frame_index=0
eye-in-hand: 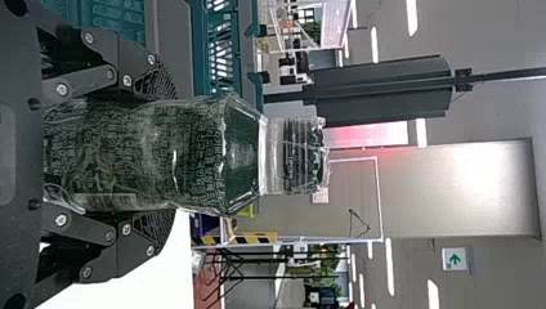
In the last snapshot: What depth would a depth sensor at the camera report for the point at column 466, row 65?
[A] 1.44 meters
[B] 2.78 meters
[B]
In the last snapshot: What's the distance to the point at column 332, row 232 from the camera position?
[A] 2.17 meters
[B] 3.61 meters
[A]
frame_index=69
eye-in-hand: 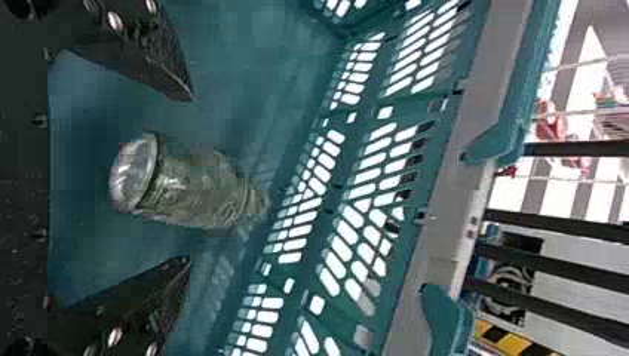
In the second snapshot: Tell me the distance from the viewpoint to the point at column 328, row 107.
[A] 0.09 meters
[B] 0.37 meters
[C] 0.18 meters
[B]
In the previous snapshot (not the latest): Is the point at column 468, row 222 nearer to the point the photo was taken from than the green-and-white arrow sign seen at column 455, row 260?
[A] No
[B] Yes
[B]
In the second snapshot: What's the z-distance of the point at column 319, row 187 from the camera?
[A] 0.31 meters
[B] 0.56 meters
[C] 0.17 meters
[A]
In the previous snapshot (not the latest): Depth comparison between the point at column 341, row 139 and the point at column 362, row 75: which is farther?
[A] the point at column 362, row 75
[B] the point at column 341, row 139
[B]
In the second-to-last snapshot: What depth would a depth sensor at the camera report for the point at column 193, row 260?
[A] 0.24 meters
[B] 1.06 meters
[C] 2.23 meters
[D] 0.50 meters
[C]
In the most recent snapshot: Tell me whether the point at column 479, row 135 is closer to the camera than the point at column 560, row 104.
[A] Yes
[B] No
[A]
